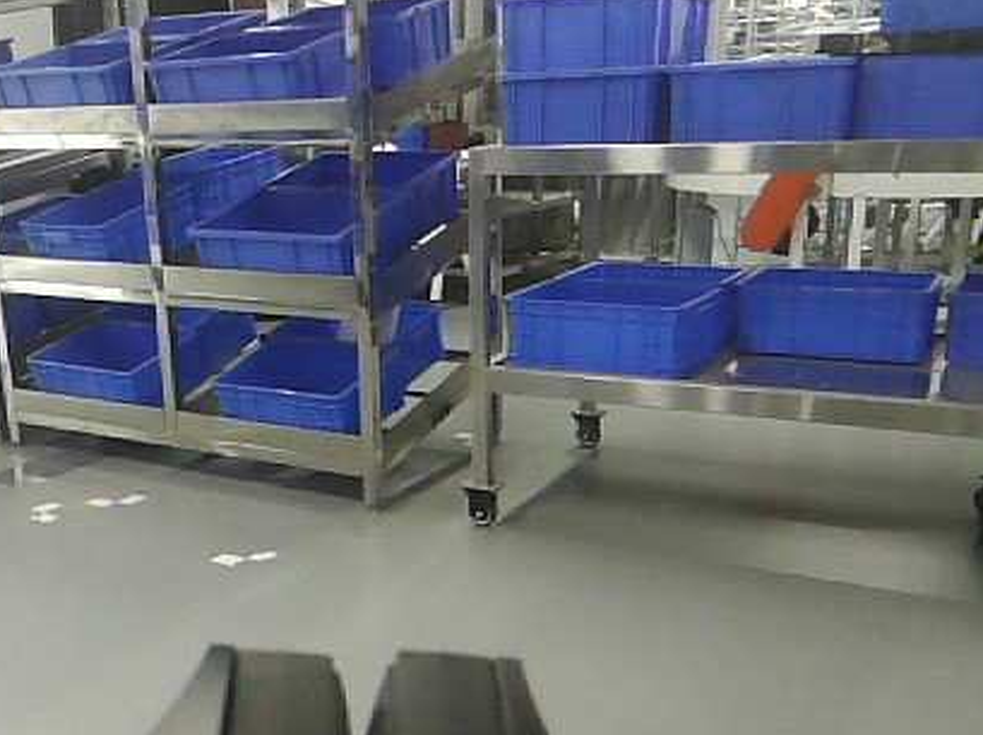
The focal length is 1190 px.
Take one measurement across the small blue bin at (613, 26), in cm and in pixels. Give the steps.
Physical span ≈ 43.9 cm
Edge pixels: (503, 34), (707, 20)
Apparent span = √((707 − 503)² + (34 − 20)²) = 204 px
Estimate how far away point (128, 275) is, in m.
2.978
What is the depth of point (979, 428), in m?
2.133
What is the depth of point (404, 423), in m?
2.831
